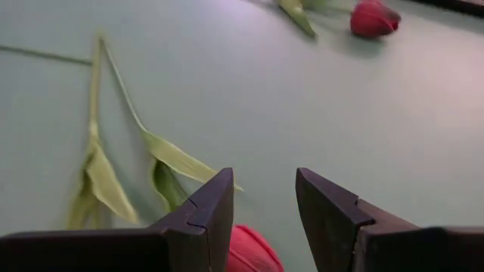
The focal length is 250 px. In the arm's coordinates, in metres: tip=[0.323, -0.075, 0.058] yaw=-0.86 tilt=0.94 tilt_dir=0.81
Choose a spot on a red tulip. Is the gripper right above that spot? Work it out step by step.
Red tulip: pixel (249, 248)
Spot straight below the gripper: (276, 216)
Gap right in the picture ≈ -0.017 m
Gap up in the picture ≈ -0.021 m
Picture right, in the arm's axes = (cos(yaw), sin(yaw)) = (cos(-0.86), sin(-0.86)) = (0.652, -0.758)
Picture up, in the arm's axes = (-sin(yaw), cos(yaw)) = (0.758, 0.652)
Move = gap right × picture right + gap up × picture up = -0.017 × (0.652, -0.758) + (-0.021) × (0.758, 0.652) = (-0.027, -0.001) m
New position = tip + move = (0.323, -0.075) + (-0.027, -0.001) = (0.296, -0.076) m
Distance to move = √((-0.027)² + (-0.001)²) = 0.027 m
Lined up (within 0.02 m)? 0.027 ≥ 0.02, so no
